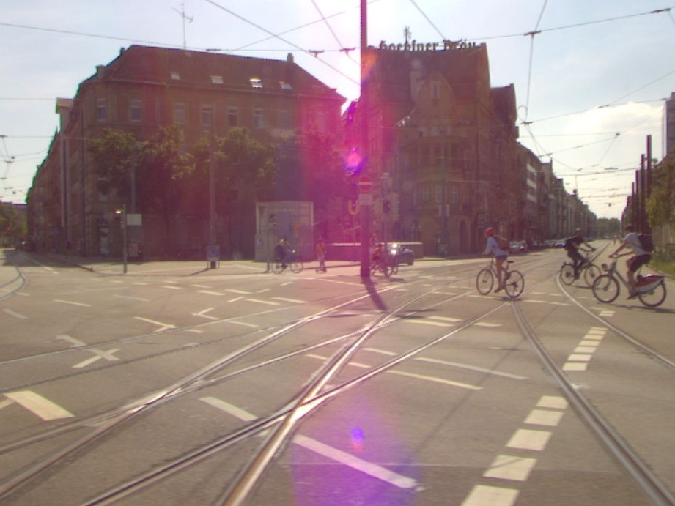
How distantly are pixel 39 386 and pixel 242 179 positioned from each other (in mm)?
63628

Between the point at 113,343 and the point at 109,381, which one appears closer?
the point at 109,381

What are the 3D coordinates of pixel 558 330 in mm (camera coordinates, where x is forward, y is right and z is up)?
(12087, 3732, -1253)

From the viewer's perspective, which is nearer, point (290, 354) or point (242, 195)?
point (290, 354)

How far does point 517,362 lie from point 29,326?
8.62 meters

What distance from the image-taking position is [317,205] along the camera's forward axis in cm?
6509

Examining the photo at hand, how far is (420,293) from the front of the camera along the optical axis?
21491 mm

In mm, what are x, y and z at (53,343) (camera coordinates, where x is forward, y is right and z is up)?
(10854, -4254, -1305)

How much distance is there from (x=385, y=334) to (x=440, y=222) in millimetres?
67413

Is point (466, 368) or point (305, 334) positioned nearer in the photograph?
point (466, 368)

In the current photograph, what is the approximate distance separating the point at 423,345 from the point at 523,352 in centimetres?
146

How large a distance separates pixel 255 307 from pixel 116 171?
143 ft

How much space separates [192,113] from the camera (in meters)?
68.4

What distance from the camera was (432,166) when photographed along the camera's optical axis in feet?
255

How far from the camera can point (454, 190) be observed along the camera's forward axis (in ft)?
257

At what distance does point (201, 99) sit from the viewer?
68.7m

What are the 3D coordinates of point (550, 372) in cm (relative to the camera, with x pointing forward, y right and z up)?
(842, 250, -135)

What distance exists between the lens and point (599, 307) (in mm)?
16254

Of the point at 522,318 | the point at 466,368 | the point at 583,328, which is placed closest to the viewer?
the point at 466,368

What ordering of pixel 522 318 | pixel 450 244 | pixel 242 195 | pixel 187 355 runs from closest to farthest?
pixel 187 355 → pixel 522 318 → pixel 242 195 → pixel 450 244

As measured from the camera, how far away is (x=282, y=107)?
72227mm

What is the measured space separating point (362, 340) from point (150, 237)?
58524 millimetres

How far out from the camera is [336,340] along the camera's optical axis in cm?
1114
